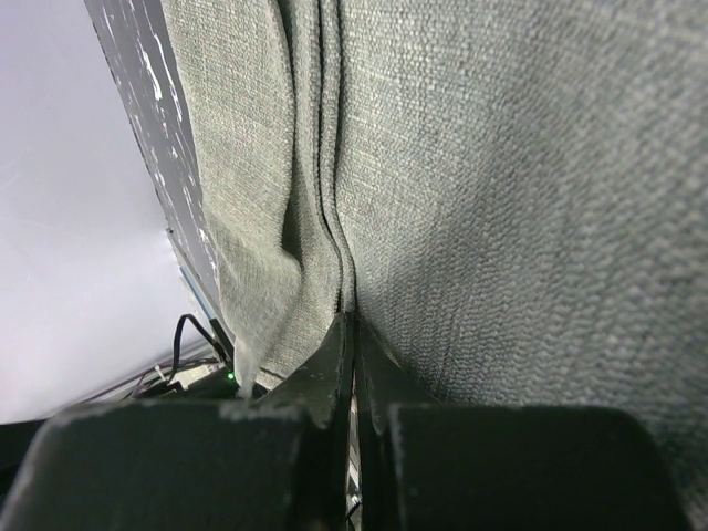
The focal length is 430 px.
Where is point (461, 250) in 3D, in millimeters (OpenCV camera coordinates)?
(21, -4, 89)

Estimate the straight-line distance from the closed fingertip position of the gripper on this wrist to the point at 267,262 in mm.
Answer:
42

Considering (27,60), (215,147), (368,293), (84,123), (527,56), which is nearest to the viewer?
(527,56)

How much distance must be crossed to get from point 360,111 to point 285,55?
2.5cm

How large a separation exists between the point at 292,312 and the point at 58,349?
742 mm

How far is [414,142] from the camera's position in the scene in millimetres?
88

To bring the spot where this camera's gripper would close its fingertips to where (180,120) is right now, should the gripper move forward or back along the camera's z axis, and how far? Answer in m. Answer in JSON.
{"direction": "forward", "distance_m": 0.131}

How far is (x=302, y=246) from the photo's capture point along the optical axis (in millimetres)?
148

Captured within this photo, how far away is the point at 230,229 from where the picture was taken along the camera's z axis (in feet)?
0.560

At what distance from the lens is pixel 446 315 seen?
0.331ft

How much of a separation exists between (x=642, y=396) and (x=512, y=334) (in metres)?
0.025

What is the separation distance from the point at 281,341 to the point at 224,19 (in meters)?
0.127

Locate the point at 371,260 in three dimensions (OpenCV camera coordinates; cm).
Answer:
(0.3, -0.3, 11.9)

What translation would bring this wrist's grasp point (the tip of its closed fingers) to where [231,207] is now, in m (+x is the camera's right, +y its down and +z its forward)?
(-0.045, -0.043, 0.012)

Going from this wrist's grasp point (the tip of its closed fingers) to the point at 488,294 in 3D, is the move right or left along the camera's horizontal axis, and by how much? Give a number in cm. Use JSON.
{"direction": "right", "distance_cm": 2.8}

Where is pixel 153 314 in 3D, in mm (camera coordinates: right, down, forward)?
(-384, 83, 807)

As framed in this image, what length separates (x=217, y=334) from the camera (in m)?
0.575

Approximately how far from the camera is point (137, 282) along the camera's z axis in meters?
0.745

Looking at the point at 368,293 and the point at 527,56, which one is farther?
the point at 368,293

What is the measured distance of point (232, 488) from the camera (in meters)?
0.030

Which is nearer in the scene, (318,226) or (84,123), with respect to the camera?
(318,226)

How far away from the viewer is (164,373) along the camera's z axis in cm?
83.5

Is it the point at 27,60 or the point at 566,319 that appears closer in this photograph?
the point at 566,319

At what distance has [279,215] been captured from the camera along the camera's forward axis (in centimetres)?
13.8

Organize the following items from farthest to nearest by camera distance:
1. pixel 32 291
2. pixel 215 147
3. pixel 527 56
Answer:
1. pixel 32 291
2. pixel 215 147
3. pixel 527 56

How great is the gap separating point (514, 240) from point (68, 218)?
69.8 cm

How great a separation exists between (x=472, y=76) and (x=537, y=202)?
0.91 inches
